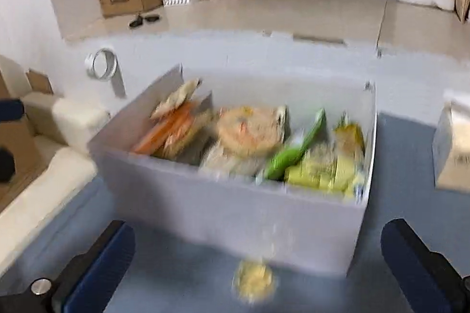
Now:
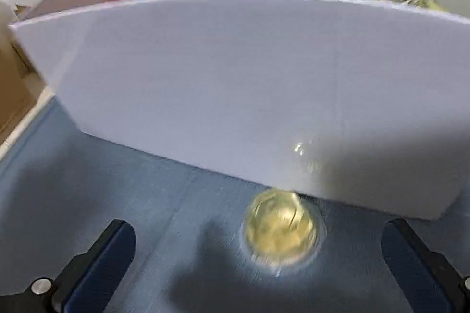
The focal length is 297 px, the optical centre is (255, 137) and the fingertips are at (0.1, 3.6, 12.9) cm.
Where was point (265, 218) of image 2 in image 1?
[246, 275]
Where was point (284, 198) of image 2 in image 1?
[256, 264]
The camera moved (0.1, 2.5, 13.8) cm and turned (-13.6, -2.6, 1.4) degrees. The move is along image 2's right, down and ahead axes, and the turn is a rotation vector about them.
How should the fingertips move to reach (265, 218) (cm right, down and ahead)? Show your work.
In image 1: (246, 275)
Lens distortion: too large to triangulate
Depth by eye: about 12.9 cm
Right of the camera = (x - centre x) * depth / focal length = (265 - 255) * 12.9 / 297 = 0.4 cm
Down from the camera = (y - centre y) * depth / focal length = (218 - 137) * 12.9 / 297 = 3.5 cm
Offset = (right, down, depth) - fingertips = (0.4, 3.5, 12.9) - (0.1, 3.6, 12.9) = (0.3, -0.1, 0.0) cm
If I closed now, would that point be between the fingertips? yes
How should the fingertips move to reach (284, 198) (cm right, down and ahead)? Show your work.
In image 1: (256, 264)
Lens distortion: too large to triangulate
Depth by eye: about 13.6 cm
Right of the camera = (x - centre x) * depth / focal length = (284 - 255) * 13.6 / 297 = 1.3 cm
Down from the camera = (y - centre y) * depth / focal length = (198 - 137) * 13.6 / 297 = 2.8 cm
Offset = (right, down, depth) - fingertips = (1.3, 2.8, 13.6) - (0.1, 3.6, 12.9) = (1.2, -0.8, 0.7) cm
If I closed now, would that point be between the fingertips? maybe
